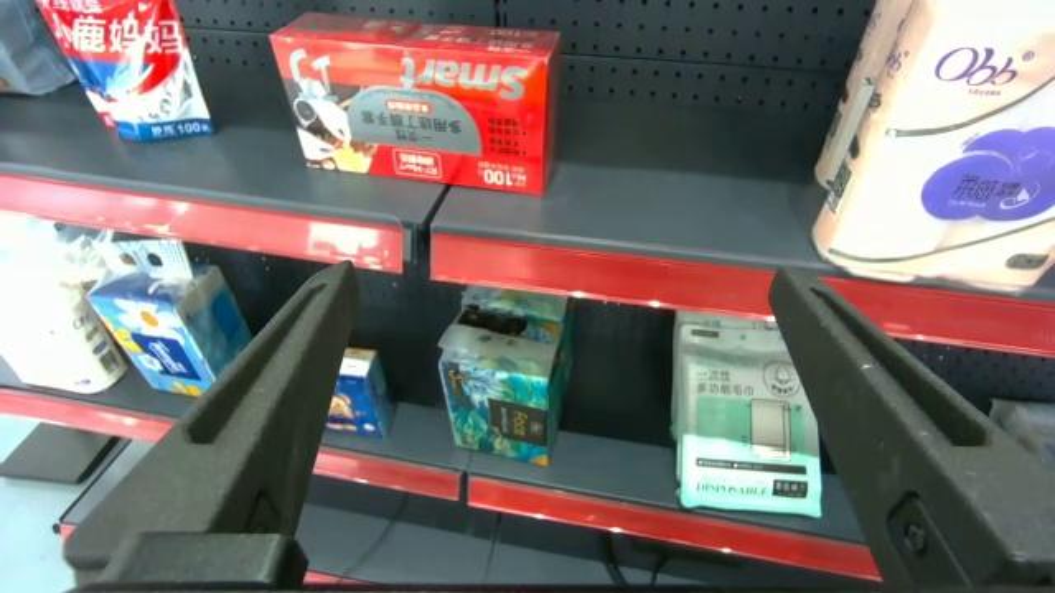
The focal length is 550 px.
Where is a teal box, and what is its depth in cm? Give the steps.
Pixel: (173, 322)
Endpoints: (127, 355), (227, 285)
Span in the image = √((227 − 127)² + (355 − 285)²) = 122 px
Physical span ≈ 15.9 cm
Depth = focal length × physical span ÷ span in the image = 550 × 15.9 ÷ 122 = 71.7 cm
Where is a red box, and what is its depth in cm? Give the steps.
Pixel: (422, 99)
Endpoints: (288, 93), (554, 113)
Span in the image = √((554 − 288)² + (113 − 93)²) = 267 px
Physical span ≈ 23.0 cm
Depth = focal length × physical span ÷ span in the image = 550 × 23.0 ÷ 267 = 47.4 cm
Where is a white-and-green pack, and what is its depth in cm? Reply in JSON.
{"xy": [745, 422], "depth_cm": 68.6}
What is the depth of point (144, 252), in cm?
66.2
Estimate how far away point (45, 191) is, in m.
0.499
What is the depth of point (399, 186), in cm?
49.4
